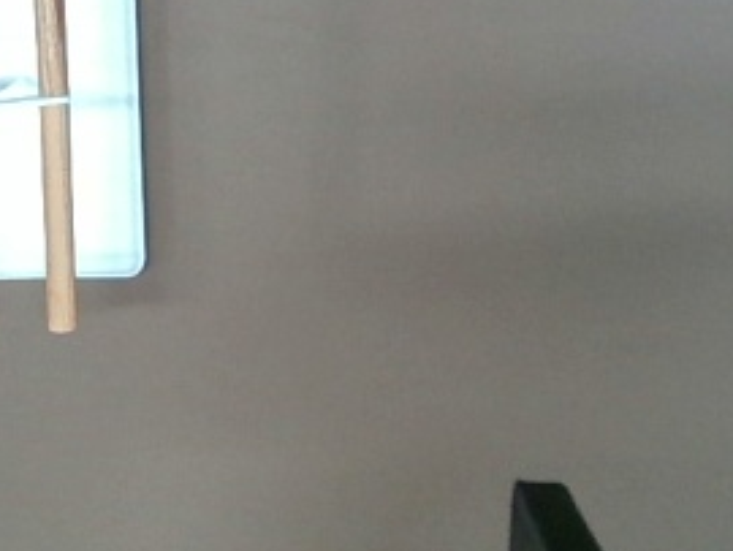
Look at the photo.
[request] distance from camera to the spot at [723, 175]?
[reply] about 653 mm
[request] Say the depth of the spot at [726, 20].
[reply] about 628 mm
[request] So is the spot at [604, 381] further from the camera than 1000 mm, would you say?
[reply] nope
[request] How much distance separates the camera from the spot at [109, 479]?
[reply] about 668 mm
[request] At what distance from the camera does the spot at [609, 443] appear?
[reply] about 693 mm
